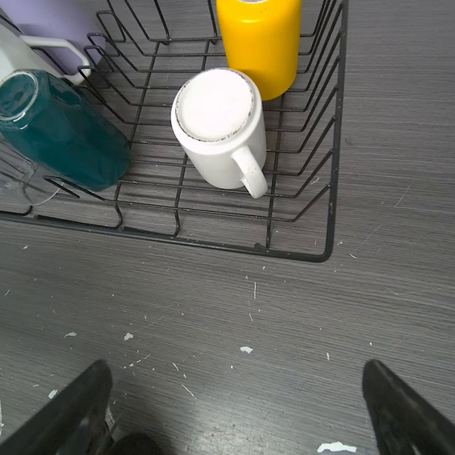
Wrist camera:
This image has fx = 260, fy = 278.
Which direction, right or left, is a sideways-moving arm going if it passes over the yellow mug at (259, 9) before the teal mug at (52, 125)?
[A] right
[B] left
B

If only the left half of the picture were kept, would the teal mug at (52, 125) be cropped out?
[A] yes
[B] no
B

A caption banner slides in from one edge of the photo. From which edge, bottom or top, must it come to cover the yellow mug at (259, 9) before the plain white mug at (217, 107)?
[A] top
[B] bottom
A

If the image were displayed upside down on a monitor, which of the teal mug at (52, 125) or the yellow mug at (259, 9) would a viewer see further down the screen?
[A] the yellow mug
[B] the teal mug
A

